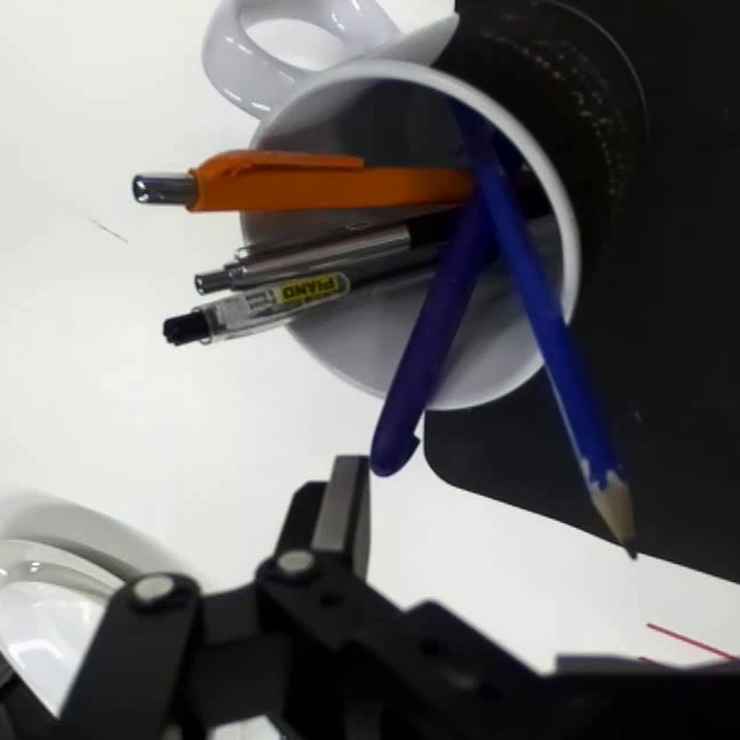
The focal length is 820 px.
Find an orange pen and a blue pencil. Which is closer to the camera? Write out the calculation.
Orange pen: at (337, 189), depth ≈ 20.3 cm
Blue pencil: at (555, 326), depth ≈ 18.1 cm
Compare the depths: 18.1 < 20.3
Closer to the camera: blue pencil
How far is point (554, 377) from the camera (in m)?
0.175
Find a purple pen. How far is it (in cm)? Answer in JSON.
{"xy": [435, 326], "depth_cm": 21.5}
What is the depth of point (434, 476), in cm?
38.6
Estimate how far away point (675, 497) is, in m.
0.334
